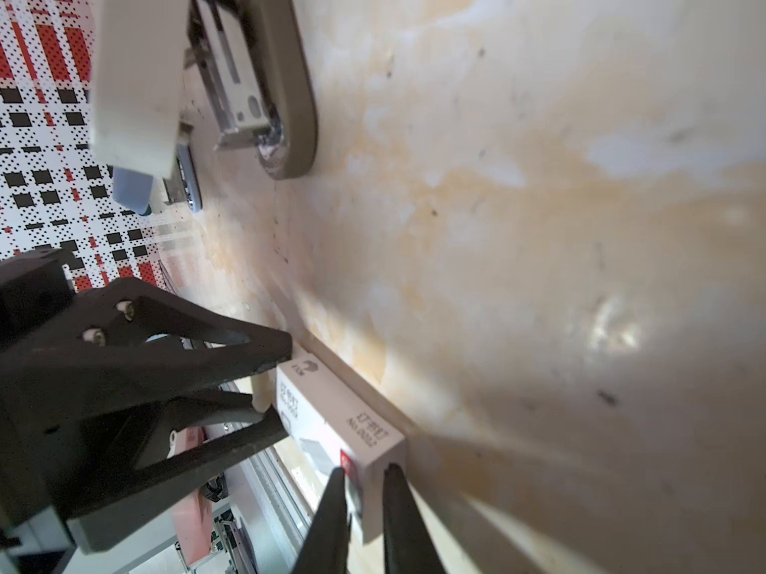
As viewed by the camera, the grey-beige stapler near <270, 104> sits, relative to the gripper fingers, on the left.
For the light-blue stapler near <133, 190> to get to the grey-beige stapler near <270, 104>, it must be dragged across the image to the right.
